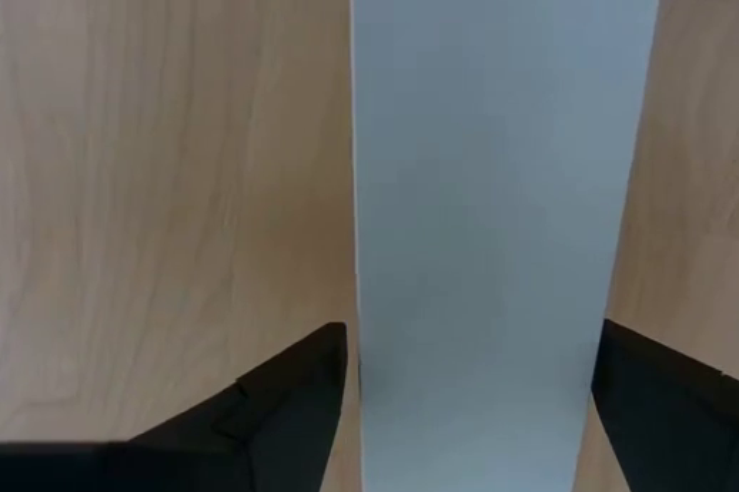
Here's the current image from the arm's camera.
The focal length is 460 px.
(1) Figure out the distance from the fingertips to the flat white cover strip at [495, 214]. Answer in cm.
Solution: 4.0 cm
